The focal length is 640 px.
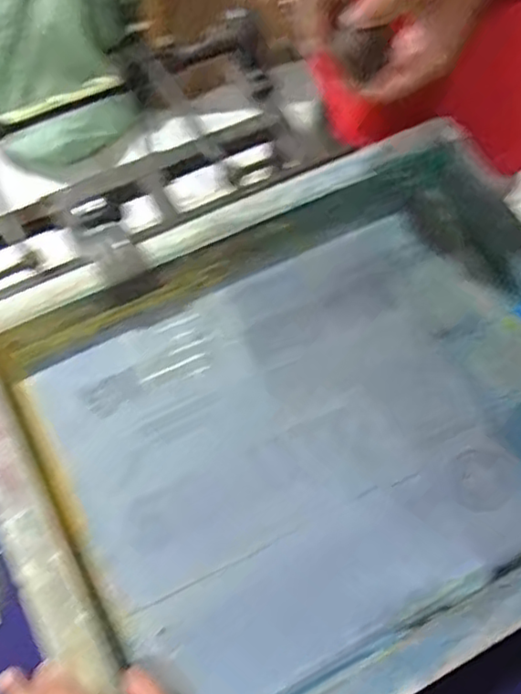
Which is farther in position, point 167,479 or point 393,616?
point 167,479

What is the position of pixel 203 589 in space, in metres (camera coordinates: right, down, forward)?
(-0.050, 0.213, 0.540)

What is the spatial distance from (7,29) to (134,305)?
1.23 m

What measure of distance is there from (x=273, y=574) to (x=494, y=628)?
18.6cm

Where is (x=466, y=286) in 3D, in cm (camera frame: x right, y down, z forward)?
(21.5, -5.9, 67.6)

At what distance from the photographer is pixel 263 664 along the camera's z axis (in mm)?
499

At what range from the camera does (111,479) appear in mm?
578

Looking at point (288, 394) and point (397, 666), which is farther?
point (288, 394)

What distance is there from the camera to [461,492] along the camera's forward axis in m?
0.57

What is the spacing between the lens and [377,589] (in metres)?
0.53

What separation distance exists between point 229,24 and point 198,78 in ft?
0.24

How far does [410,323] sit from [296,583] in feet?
0.94

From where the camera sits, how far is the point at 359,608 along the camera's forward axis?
527mm

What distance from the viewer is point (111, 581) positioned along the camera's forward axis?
1.750ft

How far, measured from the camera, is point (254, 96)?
840 mm

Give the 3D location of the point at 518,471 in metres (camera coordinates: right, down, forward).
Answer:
(0.241, 0.119, 0.585)

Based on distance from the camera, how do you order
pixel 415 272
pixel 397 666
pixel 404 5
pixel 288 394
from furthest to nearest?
pixel 415 272 > pixel 288 394 > pixel 404 5 > pixel 397 666

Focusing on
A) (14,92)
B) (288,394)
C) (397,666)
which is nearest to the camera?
(397,666)

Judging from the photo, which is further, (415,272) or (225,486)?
(415,272)

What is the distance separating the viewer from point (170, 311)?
2.141ft

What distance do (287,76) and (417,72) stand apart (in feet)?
0.88

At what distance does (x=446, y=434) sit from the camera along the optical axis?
1.972 ft

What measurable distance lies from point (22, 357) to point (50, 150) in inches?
46.14
